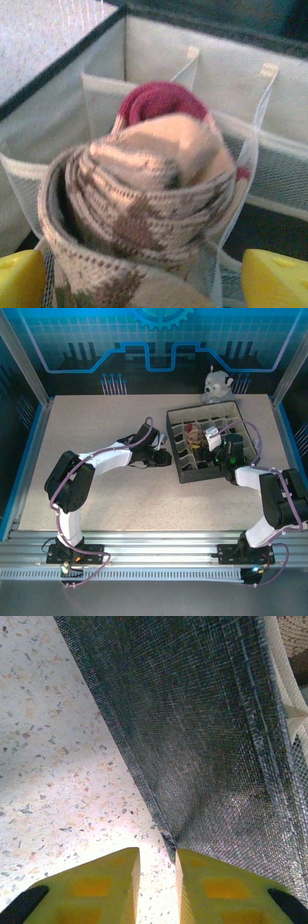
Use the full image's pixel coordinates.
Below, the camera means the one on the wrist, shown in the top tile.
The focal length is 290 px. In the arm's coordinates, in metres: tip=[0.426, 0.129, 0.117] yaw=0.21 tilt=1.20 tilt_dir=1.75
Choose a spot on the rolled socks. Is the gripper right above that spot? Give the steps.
Rolled socks: at (145, 186)
Going straight down, the gripper lands at: (143, 265)
Error right in the image ≈ -0.001 m
Error up in the image ≈ 0.021 m
Image right, in the arm's axes = (cos(yaw), sin(yaw)) = (cos(0.21), sin(0.21)) = (0.978, 0.208)
Image up, in the arm's axes = (-sin(yaw), cos(yaw)) = (-0.208, 0.978)
Move = error right × image right + error up × image up = -0.001 × (0.978, 0.208) + 0.021 × (-0.208, 0.978) = (-0.005, 0.020) m
New position = tip + move = (0.426, 0.129) + (-0.005, 0.020) = (0.421, 0.149) m
Length of the move = √((-0.005)² + 0.020²) = 0.021 m
Lined up (within 0.02 m)? 0.021 ≥ 0.02, so no
